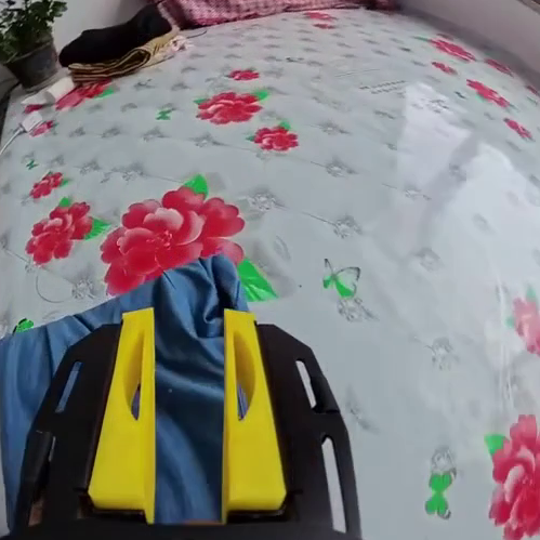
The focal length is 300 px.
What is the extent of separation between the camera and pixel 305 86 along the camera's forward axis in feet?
2.13

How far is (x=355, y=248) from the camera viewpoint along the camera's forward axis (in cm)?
38.1

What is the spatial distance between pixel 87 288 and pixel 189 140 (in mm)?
330

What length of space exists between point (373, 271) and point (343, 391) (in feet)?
0.48

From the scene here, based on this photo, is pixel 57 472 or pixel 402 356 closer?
pixel 57 472

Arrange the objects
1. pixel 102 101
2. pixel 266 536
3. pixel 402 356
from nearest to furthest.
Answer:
pixel 266 536, pixel 402 356, pixel 102 101

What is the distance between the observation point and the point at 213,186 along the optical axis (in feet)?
1.45

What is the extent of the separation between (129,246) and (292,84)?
1.768 feet

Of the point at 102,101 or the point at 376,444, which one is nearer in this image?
the point at 376,444

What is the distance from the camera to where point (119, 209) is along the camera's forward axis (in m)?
0.42

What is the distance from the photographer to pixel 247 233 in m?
0.39

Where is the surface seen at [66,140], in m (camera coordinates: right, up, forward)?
(-0.441, 0.325, 0.573)

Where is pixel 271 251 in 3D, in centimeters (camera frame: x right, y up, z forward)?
(0.2, 2.2, 37.3)

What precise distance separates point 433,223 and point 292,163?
22.2cm

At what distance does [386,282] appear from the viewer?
35.5cm

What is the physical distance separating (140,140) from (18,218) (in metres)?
0.28

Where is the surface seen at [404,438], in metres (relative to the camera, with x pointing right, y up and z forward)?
(0.139, -0.151, 0.258)

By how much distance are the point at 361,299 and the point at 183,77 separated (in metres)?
0.72

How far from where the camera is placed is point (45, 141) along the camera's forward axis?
587mm

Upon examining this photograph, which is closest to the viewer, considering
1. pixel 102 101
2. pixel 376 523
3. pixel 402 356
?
pixel 376 523

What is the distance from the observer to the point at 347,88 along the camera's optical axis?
64.9cm

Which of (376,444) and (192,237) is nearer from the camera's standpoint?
(376,444)

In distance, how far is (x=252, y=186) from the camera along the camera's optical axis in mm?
441
